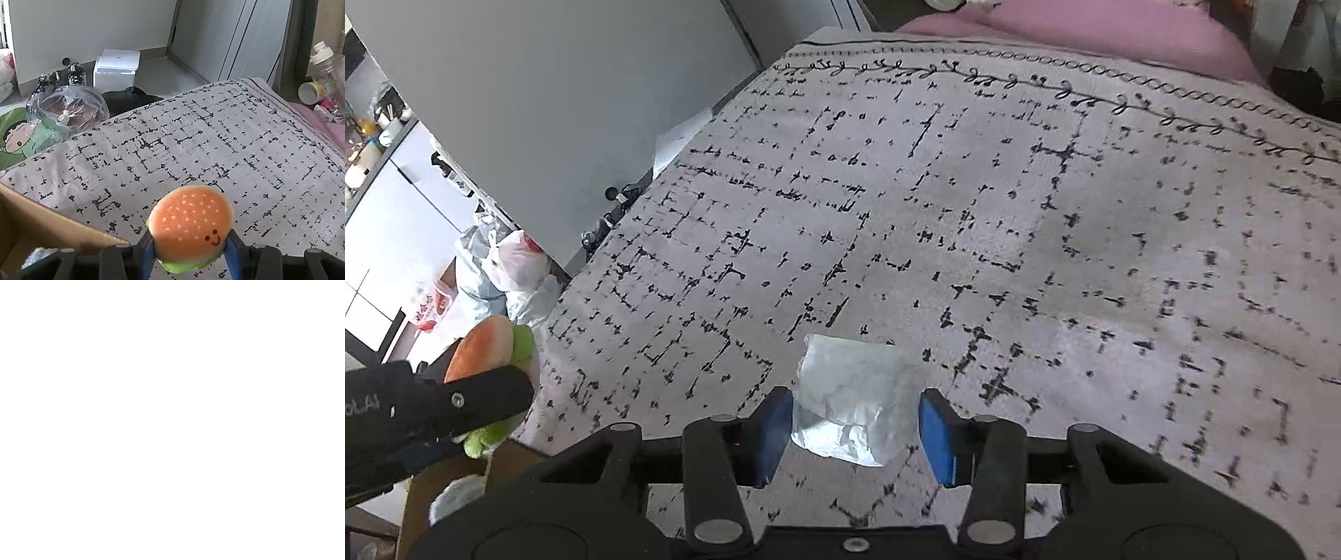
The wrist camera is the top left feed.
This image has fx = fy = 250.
Seen from the camera, the soft hamburger toy at pixel 190,227 lies at a depth of 12 cm.
The photo places the surface at 289,274 at a depth of 8 cm.
The white box at pixel 116,68 is farther from the camera than the open cardboard box at pixel 7,219 by 90 cm.
